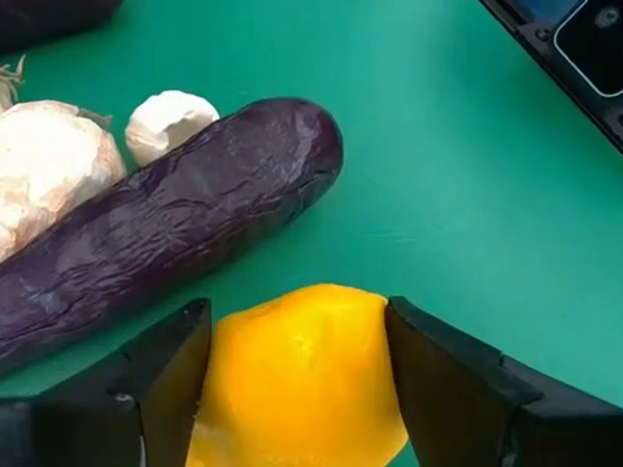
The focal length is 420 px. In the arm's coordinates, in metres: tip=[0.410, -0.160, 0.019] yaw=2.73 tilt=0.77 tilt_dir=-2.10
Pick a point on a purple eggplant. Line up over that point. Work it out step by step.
Purple eggplant: at (122, 240)
Going straight down, the gripper lands at: (299, 310)
Error right in the picture ≈ -0.048 m
Error up in the picture ≈ 0.020 m
Picture right, in the arm's axes = (cos(yaw), sin(yaw)) = (cos(2.73), sin(2.73)) = (-0.916, 0.400)
Picture up, in the arm's axes = (-sin(yaw), cos(yaw)) = (-0.400, -0.916)
Move = error right · picture right + error up · picture up = -0.048 · (-0.916, 0.400) + 0.020 · (-0.400, -0.916) = (0.036, -0.038) m
Goal = tip + move = (0.410, -0.160) + (0.036, -0.038) = (0.446, -0.198) m
Distance to move = √(0.036² + (-0.038)²) = 0.052 m
Lined up before the move (within 0.02 m)? 0.052 ≥ 0.02, so no
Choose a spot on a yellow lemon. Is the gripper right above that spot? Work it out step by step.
Yellow lemon: at (295, 370)
Going straight down, the gripper lands at: (299, 310)
Error right in the picture ≈ -0.004 m
Error up in the picture ≈ -0.016 m
Picture right, in the arm's axes = (cos(yaw), sin(yaw)) = (cos(2.73), sin(2.73)) = (-0.916, 0.400)
Picture up, in the arm's axes = (-sin(yaw), cos(yaw)) = (-0.400, -0.916)
Move = error right · picture right + error up · picture up = -0.004 · (-0.916, 0.400) + (-0.016) · (-0.400, -0.916) = (0.010, 0.013) m
Goal = tip + move = (0.410, -0.160) + (0.010, 0.013) = (0.420, -0.147) m
Distance to move = √(0.010² + 0.013²) = 0.016 m
Lined up (within 0.02 m)? 0.016 < 0.02, so yes
